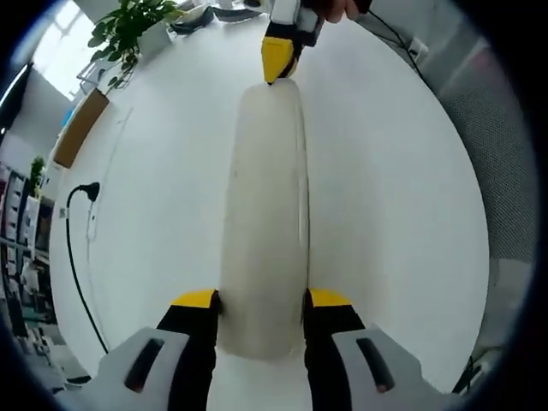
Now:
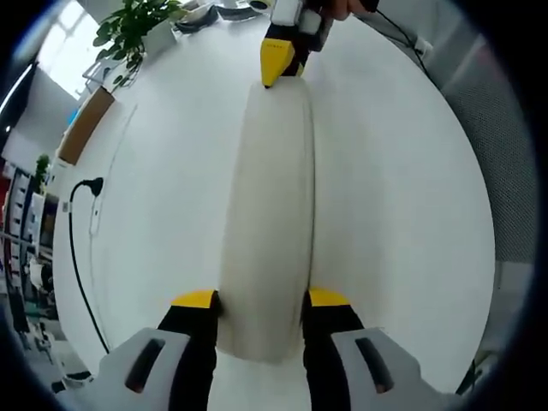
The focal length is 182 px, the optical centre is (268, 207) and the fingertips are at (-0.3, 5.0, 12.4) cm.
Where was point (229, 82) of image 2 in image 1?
[224, 84]
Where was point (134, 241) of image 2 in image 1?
[133, 246]
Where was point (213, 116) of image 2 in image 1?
[209, 120]
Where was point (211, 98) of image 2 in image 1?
[206, 100]
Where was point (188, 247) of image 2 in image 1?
[188, 251]
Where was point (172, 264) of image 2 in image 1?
[172, 268]
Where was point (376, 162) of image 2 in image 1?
[369, 162]
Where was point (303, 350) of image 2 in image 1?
[304, 350]
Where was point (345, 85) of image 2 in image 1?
[337, 83]
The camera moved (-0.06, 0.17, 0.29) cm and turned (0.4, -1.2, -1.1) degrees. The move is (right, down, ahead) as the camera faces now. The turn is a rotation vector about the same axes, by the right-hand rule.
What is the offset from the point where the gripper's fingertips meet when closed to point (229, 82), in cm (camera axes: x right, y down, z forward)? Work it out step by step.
Same point in image 1: (224, 84)
Lens distortion: too large to triangulate
Estimated depth ≈ 20.8 cm
Right of the camera ≈ -5.4 cm
Down from the camera ≈ -17.6 cm
Offset = (right, down, depth) − fingertips = (-5.4, -17.6, 20.8) − (-0.3, 5.0, 12.4) = (-5.1, -22.6, 8.4) cm
Would closing now pinch that exact spot? no
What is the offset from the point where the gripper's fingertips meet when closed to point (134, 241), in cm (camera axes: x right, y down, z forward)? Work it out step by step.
Same point in image 1: (133, 246)
Lens distortion: too large to triangulate
Estimated depth ≈ 17.3 cm
Right of the camera ≈ -16.1 cm
Down from the camera ≈ 4.1 cm
Offset = (right, down, depth) − fingertips = (-16.1, 4.1, 17.3) − (-0.3, 5.0, 12.4) = (-15.8, -0.9, 4.9) cm
Would closing now pinch that exact spot? no
